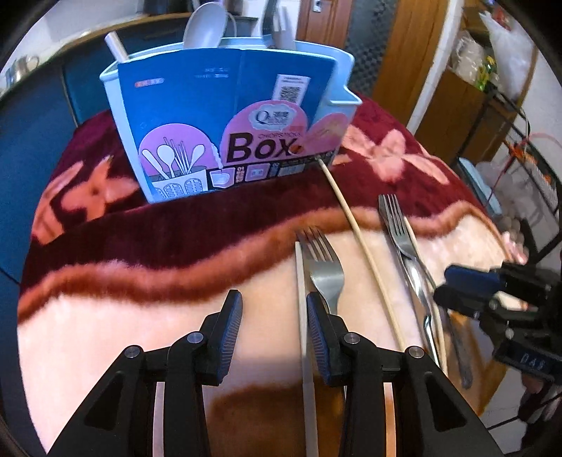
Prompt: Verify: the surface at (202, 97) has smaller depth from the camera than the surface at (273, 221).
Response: Yes

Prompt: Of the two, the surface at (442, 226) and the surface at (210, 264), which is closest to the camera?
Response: surface at (210, 264)

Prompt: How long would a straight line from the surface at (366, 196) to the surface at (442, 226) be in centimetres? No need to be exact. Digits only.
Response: 9

